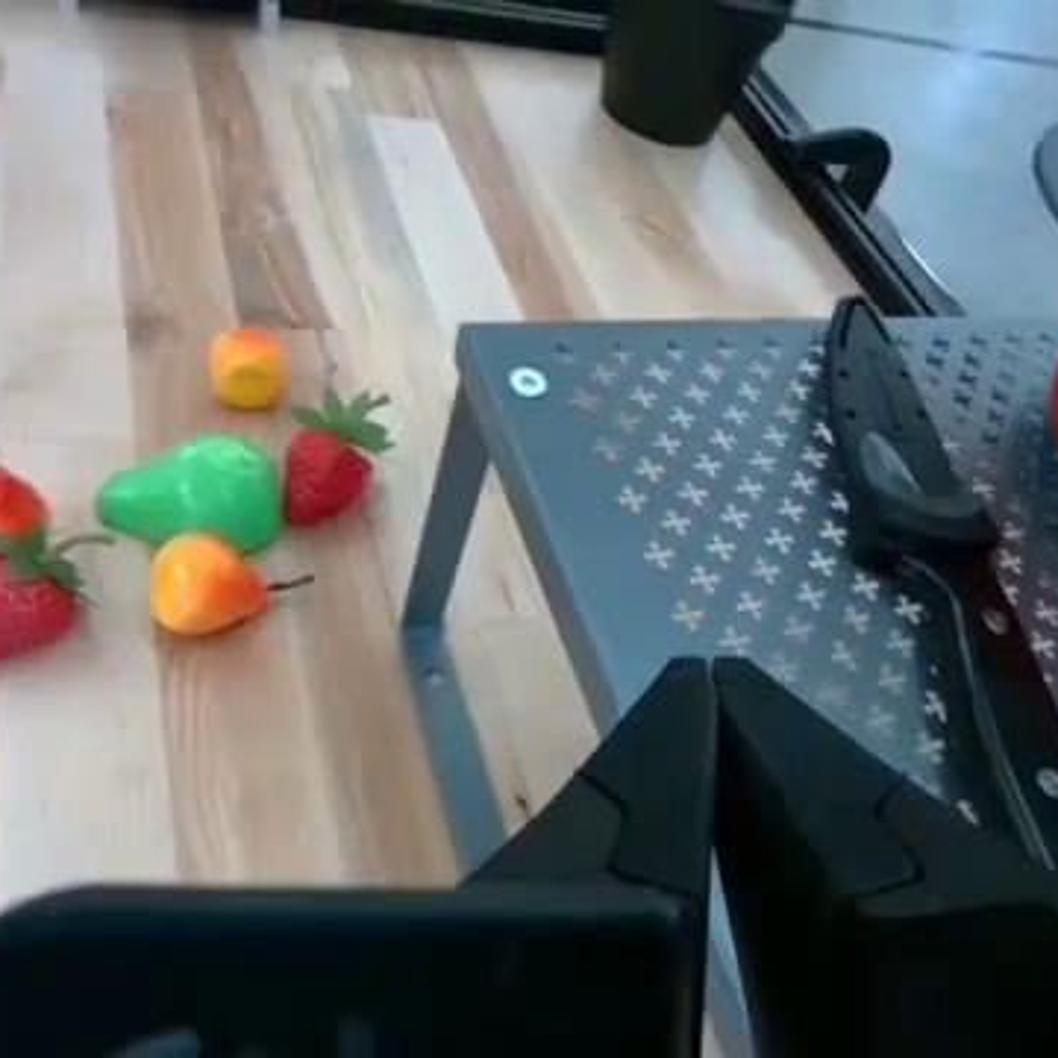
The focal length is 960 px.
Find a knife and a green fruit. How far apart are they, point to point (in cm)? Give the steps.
Knife: at (924, 539), depth ≈ 21.4 cm
Green fruit: at (204, 486), depth ≈ 32.7 cm
Gap in the image plane ≈ 21.2 cm
Depth gap = 32.7 - 21.4 = 11.3 cm
Distance = √(gap in the image plane² + depth gap²) = √(21.2² + 11.3²) = 24.0 cm
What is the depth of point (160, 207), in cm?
44.1
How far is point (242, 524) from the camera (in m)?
0.330
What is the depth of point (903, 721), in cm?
19.9
